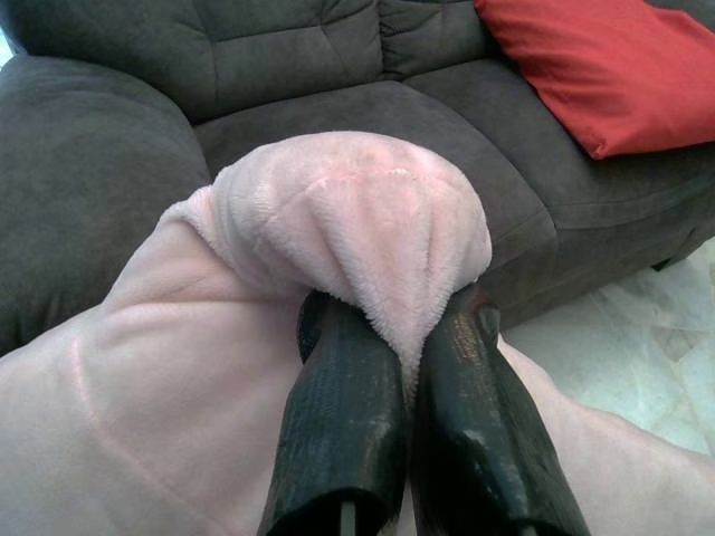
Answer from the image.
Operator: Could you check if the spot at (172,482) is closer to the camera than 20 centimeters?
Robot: yes
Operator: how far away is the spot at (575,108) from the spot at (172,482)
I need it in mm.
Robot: 871 millimeters
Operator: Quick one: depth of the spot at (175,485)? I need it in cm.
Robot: 11.0 centimeters
